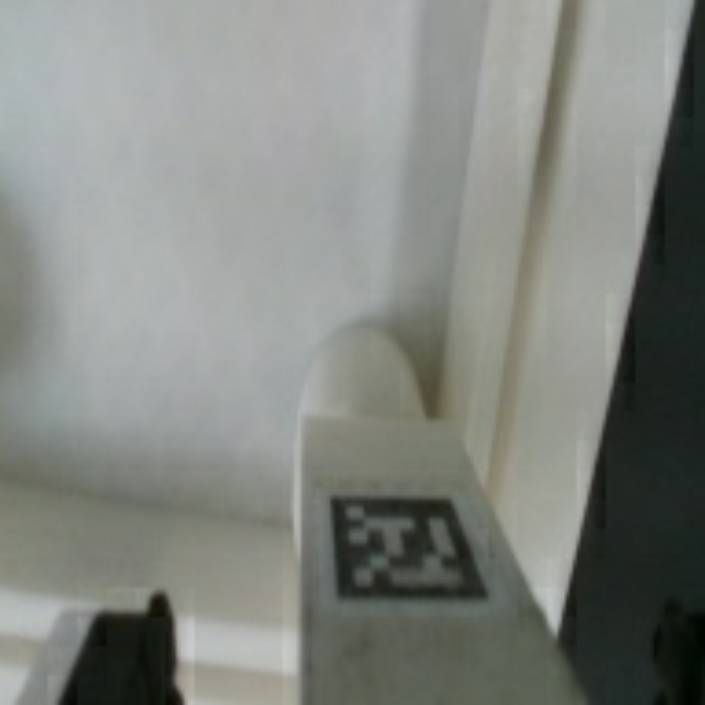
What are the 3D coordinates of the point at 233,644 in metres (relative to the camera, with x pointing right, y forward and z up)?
(-0.027, 0.134, -0.038)

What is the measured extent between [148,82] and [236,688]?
3.14 inches

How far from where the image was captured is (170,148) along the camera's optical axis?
0.439ft

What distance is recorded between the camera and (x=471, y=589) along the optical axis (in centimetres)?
7.6

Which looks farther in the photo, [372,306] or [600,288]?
[372,306]

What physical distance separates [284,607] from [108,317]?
0.187ft

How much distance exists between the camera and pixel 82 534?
14.1 centimetres

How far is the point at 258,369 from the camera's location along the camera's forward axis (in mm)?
146

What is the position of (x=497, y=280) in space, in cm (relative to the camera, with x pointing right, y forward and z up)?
(3.0, 11.9, 0.8)

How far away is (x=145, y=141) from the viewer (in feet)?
0.436

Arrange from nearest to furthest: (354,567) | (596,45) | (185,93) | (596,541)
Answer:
(354,567) < (596,45) < (185,93) < (596,541)

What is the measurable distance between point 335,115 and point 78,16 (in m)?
0.056

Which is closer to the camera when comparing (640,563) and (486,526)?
(486,526)

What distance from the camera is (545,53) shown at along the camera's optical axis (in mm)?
109

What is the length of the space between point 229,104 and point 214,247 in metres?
0.019

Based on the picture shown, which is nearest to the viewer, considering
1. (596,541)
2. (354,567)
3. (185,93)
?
(354,567)

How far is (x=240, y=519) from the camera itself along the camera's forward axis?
0.153 meters

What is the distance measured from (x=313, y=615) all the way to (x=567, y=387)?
74 mm

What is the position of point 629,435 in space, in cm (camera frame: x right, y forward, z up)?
(7.8, 16.0, -1.3)

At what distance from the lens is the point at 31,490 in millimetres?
146

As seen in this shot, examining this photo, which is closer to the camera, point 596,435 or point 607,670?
point 596,435

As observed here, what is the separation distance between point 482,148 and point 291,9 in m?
0.047

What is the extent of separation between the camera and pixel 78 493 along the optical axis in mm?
148
